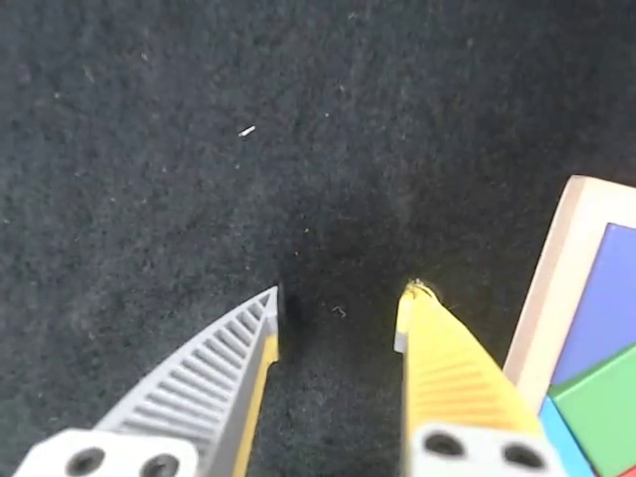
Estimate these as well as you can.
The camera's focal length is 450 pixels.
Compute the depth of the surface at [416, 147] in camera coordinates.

119 mm

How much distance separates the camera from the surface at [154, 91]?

115 mm

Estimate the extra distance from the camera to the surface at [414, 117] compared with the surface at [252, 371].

20 mm

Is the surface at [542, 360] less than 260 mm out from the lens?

yes

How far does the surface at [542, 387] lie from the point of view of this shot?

124 mm

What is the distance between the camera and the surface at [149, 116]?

116 mm

